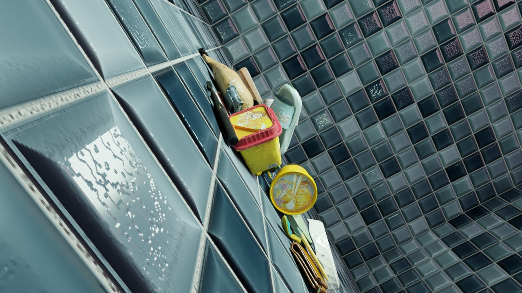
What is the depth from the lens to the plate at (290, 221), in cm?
112.7
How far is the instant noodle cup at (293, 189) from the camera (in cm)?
98.0
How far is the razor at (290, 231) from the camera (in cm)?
88.6
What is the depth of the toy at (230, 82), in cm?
112.1
